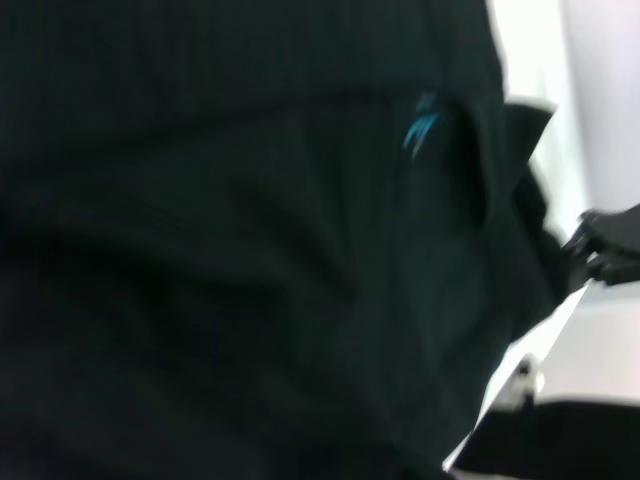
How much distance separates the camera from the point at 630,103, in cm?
81.8 centimeters
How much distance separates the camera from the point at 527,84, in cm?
62.6 centimeters
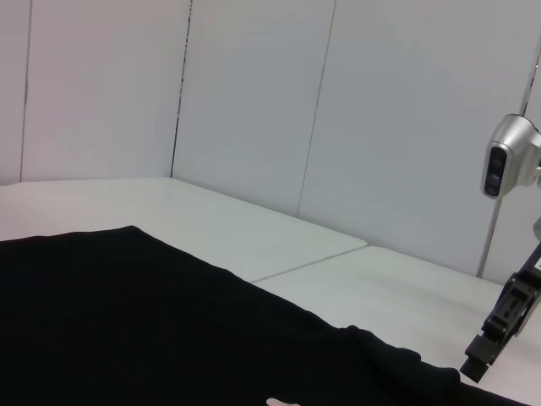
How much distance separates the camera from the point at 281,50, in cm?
107.6 centimeters
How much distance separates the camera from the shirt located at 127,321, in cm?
51.5 centimeters
